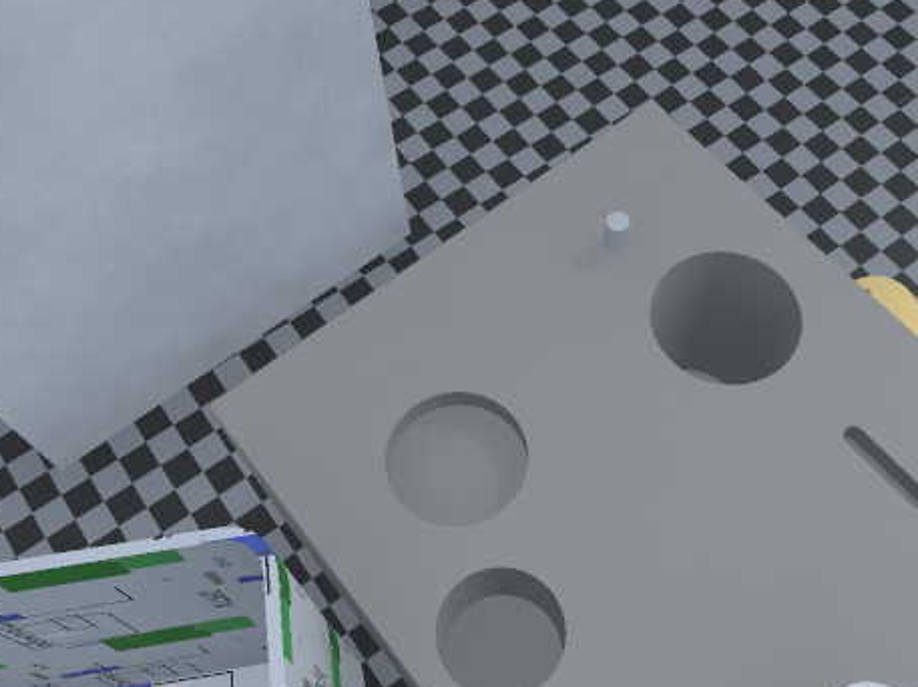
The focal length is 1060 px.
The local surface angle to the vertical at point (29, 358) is 0 degrees.
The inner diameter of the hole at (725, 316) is 0.03 m.
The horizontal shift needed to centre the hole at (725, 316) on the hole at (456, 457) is 0.07 m.
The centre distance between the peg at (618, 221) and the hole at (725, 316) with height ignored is 0.03 m.
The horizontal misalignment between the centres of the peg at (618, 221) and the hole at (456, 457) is 0.06 m.
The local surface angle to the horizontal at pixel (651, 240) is 0 degrees.
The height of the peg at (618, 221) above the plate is 0.01 m.
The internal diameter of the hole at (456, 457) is 0.03 m.
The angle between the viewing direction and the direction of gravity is 27 degrees.
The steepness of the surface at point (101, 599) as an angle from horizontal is 90 degrees.
